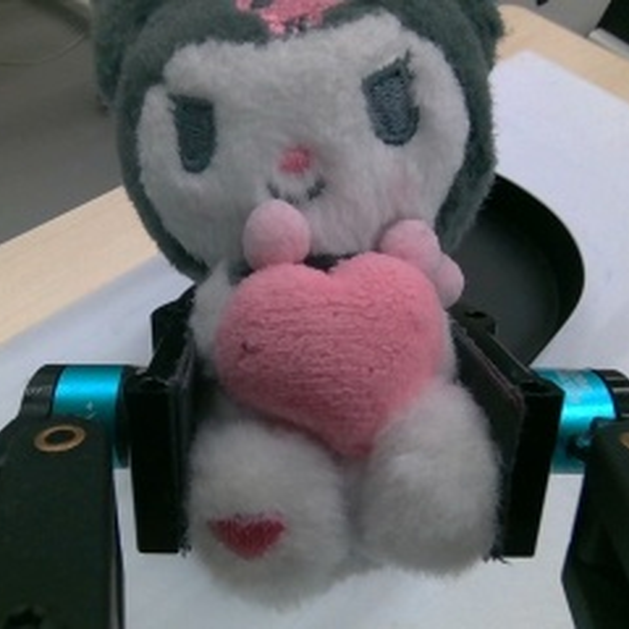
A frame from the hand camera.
The pink heart @ (328, 336) is approximately 0.9 inches in width.
The plush toy has a depth from the camera of 2.5 inches.
